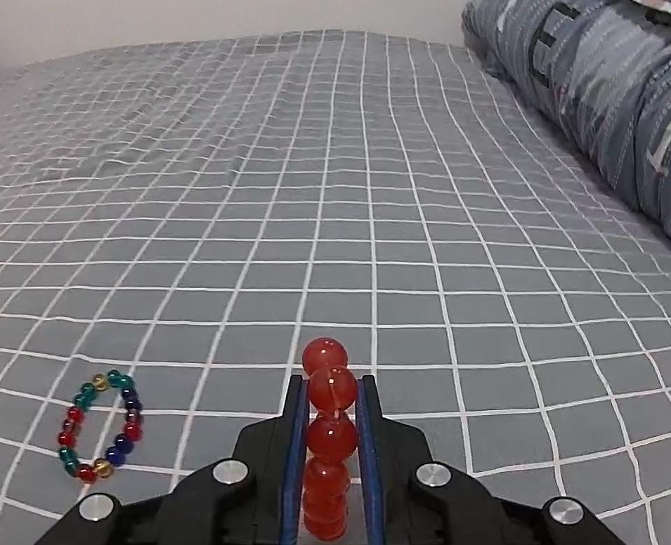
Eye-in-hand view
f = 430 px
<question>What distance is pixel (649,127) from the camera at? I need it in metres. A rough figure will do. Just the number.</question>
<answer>0.37</answer>
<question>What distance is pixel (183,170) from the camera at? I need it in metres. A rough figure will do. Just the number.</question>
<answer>0.49</answer>
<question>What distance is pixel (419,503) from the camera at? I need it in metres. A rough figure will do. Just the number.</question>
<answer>0.07</answer>
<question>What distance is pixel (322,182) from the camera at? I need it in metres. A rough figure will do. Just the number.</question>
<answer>0.47</answer>
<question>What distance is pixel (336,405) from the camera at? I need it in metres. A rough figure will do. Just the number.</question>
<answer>0.11</answer>
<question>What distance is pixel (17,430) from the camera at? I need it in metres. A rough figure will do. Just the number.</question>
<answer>0.19</answer>
